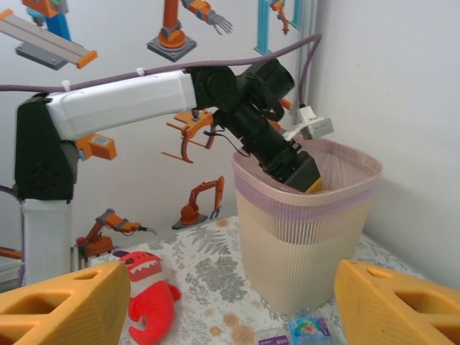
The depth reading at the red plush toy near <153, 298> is 0.548 metres.
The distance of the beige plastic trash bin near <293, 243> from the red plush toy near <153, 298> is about 0.291 metres.
